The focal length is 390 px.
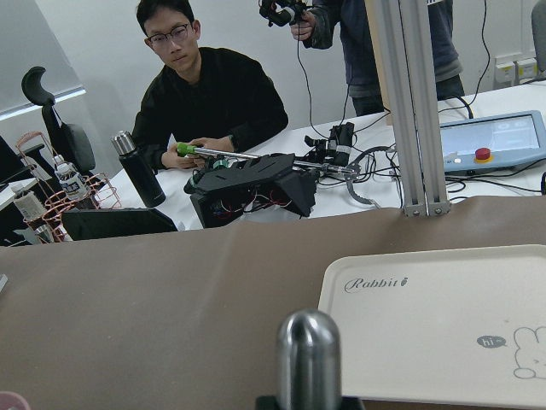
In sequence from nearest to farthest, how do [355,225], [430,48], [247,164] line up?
[430,48], [355,225], [247,164]

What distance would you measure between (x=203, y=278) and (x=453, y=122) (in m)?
0.771

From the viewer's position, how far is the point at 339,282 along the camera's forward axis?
0.575 m

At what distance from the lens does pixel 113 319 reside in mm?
672

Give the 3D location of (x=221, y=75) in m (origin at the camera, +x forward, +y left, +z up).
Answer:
(1.503, 0.201, 0.488)

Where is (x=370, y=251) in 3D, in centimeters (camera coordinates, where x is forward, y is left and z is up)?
(61.2, -15.0, -7.4)

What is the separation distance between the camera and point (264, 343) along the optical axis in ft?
1.733

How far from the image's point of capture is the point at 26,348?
0.680 metres

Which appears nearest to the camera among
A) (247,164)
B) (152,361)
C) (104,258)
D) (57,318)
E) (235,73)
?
(152,361)

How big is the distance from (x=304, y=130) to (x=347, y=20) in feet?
1.566

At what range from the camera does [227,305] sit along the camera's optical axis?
614mm

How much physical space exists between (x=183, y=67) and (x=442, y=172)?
115.9cm

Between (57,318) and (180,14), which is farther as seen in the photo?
(180,14)

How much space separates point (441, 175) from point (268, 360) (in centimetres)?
36.7

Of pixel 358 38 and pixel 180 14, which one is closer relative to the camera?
pixel 180 14

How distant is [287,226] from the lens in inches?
29.14

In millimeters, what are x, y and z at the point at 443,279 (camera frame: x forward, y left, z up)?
(522, -224, -101)

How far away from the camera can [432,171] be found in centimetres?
59.1

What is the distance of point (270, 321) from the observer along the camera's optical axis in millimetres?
557

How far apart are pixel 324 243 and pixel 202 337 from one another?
24.6 centimetres

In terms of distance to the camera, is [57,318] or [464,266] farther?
[57,318]

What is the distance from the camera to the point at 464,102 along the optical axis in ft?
3.655

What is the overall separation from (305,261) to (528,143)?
1.937ft
